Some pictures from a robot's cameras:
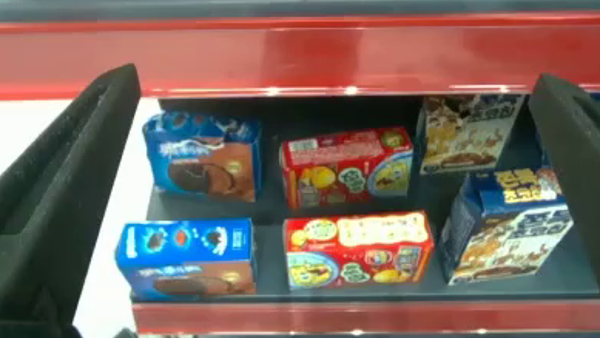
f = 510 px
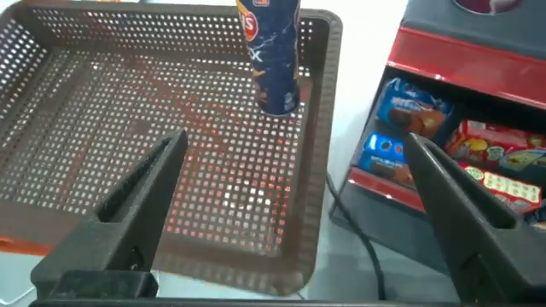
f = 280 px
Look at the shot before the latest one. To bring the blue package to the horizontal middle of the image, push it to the right.
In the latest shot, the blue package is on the right.
